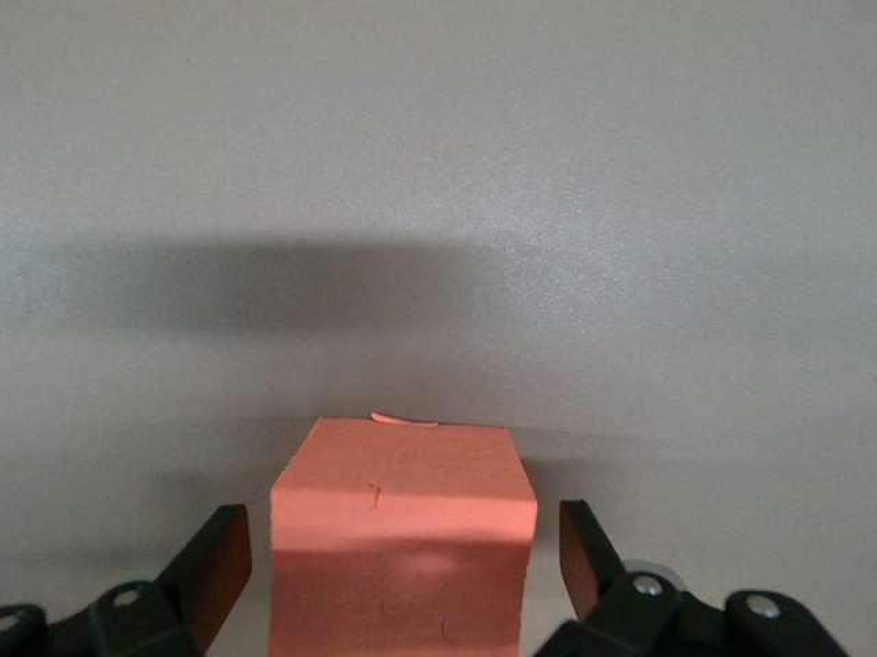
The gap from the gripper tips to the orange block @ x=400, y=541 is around 4.4 cm.
